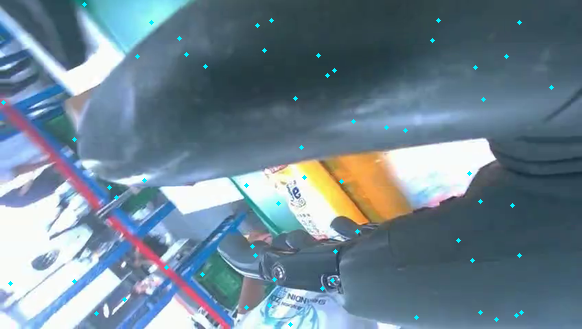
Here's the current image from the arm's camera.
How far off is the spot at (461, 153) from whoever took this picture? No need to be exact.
Maybe 28 centimeters.
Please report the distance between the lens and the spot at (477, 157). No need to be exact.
28 centimeters from the camera.
